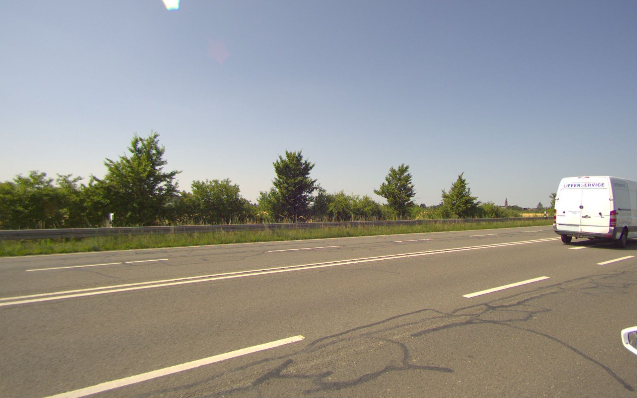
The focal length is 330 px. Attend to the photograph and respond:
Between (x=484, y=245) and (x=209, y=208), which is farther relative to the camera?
(x=209, y=208)

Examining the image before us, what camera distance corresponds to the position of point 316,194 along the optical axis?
938 inches

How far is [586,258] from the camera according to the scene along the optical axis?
905 centimetres

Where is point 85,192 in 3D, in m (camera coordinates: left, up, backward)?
(11.74, 0.41, -16.29)

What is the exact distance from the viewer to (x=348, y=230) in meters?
18.0

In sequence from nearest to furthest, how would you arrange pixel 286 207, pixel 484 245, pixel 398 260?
pixel 398 260 < pixel 484 245 < pixel 286 207

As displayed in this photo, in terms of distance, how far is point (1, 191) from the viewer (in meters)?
14.6

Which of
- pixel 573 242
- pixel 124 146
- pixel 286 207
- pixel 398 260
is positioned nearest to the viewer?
pixel 398 260

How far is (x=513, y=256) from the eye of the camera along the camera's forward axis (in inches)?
362

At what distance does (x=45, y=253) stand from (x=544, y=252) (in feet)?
50.7

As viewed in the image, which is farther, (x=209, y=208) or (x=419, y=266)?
(x=209, y=208)

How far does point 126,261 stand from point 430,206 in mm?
28564

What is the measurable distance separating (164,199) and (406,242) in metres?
14.5

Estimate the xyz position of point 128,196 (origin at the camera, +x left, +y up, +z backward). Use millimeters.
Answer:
(10189, 238, -17339)

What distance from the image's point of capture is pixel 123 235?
12688mm

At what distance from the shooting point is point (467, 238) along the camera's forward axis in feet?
47.6

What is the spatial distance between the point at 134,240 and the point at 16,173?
885 cm

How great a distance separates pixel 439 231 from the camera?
19135 mm

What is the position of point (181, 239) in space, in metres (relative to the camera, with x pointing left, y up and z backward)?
(5.72, -1.49, -13.37)

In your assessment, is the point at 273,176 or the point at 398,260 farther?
the point at 273,176

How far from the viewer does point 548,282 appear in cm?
638

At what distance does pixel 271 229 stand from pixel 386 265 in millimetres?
9430

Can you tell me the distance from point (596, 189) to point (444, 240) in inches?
212
